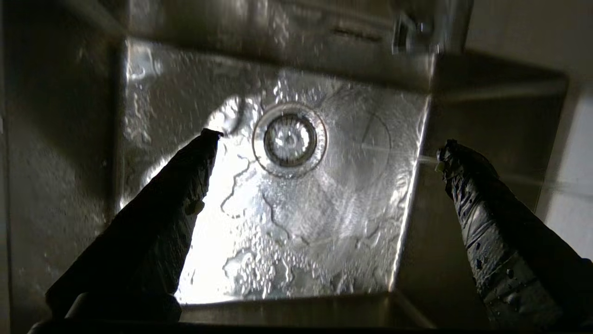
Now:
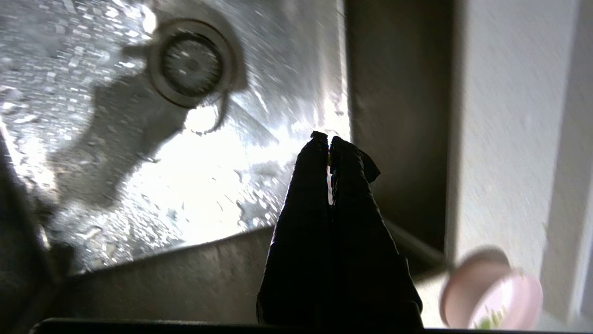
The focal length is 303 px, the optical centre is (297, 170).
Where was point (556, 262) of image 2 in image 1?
out of view
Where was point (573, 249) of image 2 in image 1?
out of view
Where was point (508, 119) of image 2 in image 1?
[566, 223]
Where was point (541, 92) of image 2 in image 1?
out of view
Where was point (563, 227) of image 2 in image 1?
out of view
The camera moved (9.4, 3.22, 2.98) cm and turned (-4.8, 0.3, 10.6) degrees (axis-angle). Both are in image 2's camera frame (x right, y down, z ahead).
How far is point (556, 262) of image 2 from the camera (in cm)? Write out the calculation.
Match in image 1: out of view, so can't triangulate
Depth ≈ 42.0 cm
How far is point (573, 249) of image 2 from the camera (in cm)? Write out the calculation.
Match in image 1: out of view, so can't triangulate
Depth ≈ 40.3 cm
